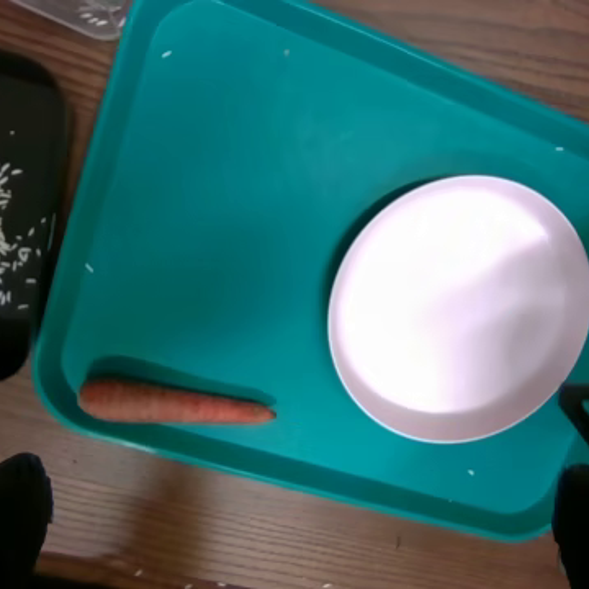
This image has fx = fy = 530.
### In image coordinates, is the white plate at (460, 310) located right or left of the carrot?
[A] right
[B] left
A

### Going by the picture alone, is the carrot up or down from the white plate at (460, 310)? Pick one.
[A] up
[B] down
B

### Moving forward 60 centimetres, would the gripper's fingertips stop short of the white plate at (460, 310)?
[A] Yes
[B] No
B

